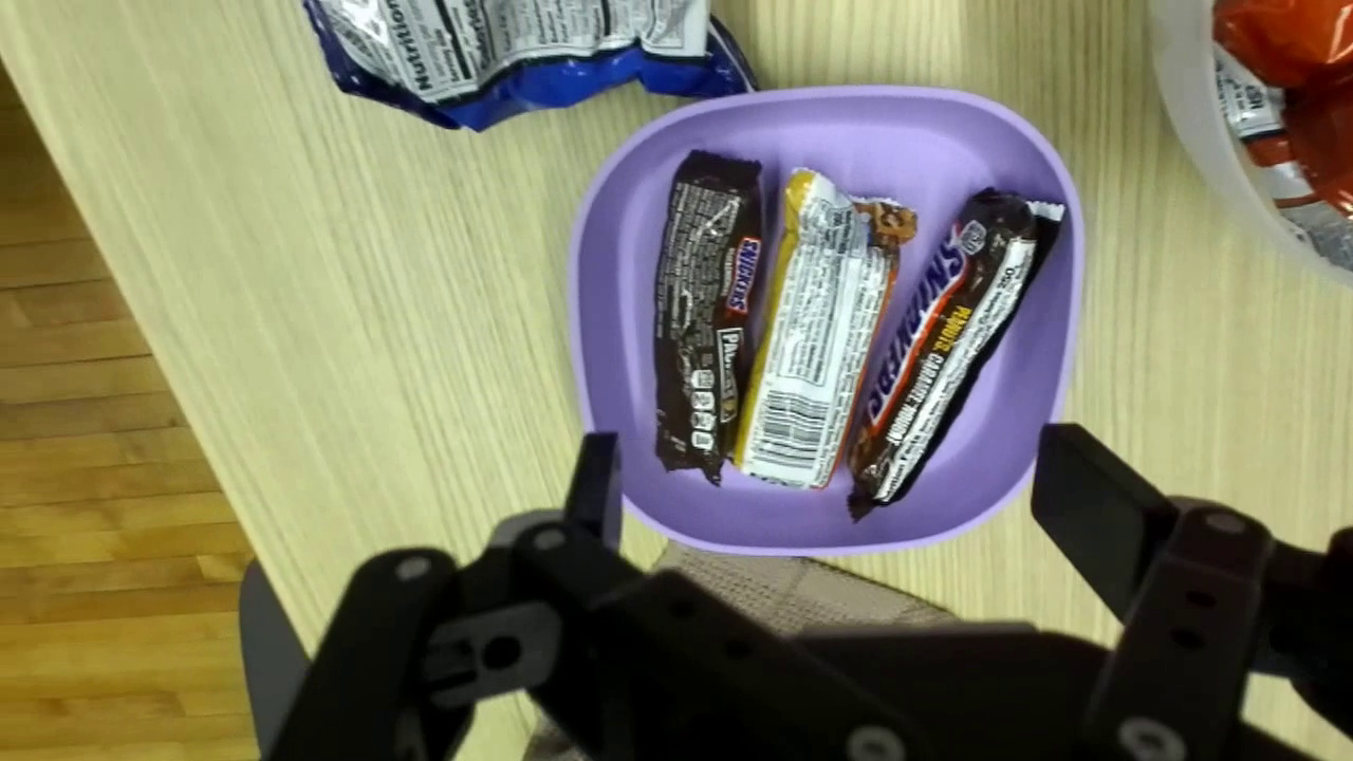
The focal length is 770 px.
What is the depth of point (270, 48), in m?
0.28
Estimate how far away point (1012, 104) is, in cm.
28.0
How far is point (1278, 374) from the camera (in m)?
0.32
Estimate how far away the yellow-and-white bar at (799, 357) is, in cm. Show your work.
Actual size ≈ 11.4 cm
Edges: (759, 477), (854, 198)
Size in the image = sqrt((854 - 759)^2 + (477 - 198)^2) = 295 px
Distance = focal length * actual size / size in the image = 770 * 11.4 / 295 = 29.8 cm
